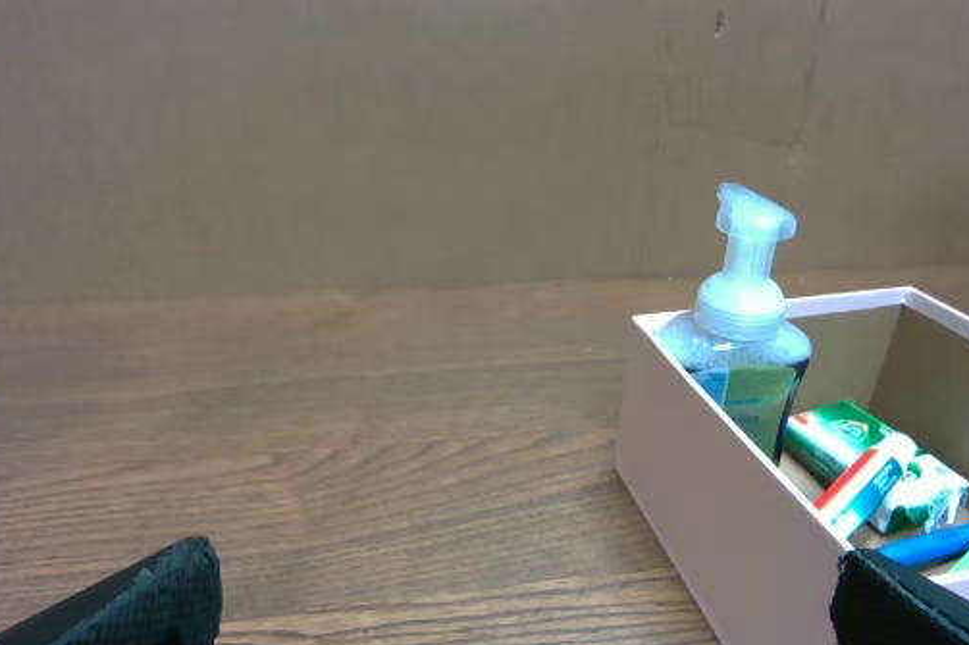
Prompt: Is the container seen at (723,511) at a distance of less than 8 centimeters from the tips of the gripper fingers?
Response: no

Prompt: How far must the jaws travel forward to reach the level of the bottle seen at (748,318)? Report lengths in cm.
Response: 20.2 centimeters

Prompt: The bottle seen at (748,318): left or right of the hand?
Response: right

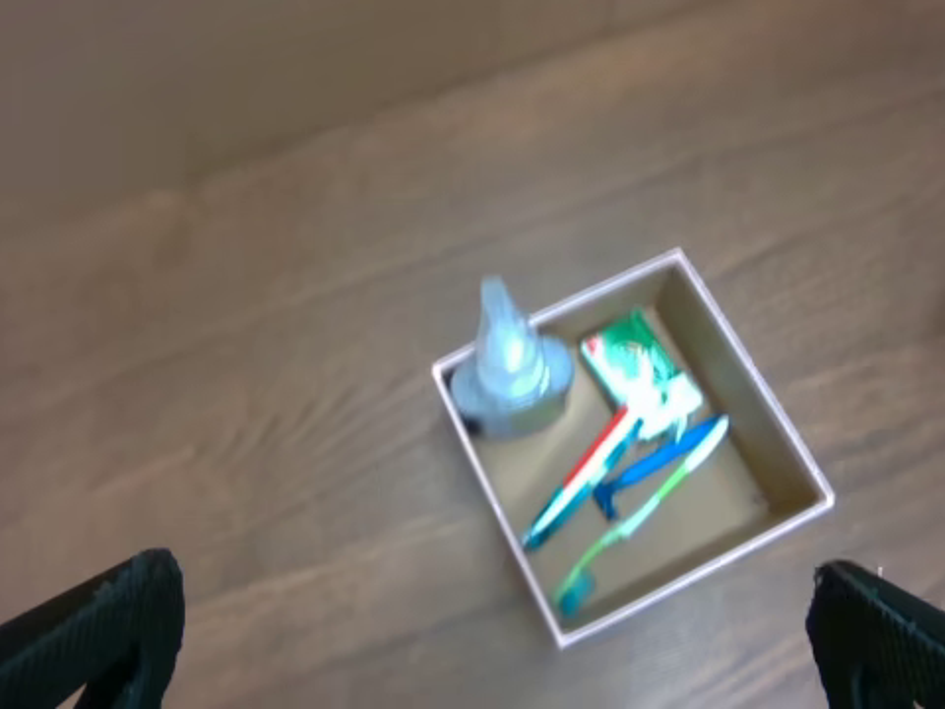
Prompt: Is the grey-blue tube seen at (506,367) at a distance of less than 36 centimeters from the tips of the gripper fingers?
Response: yes

